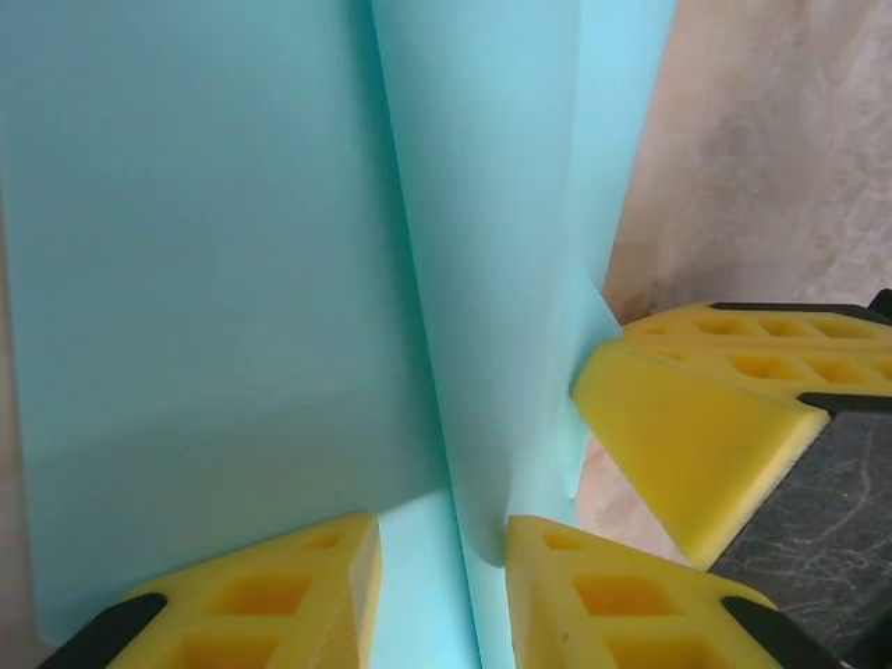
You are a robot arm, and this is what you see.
From the fingertips, the distance to the paper plane located at column 209, row 279 comes to 6 centimeters.
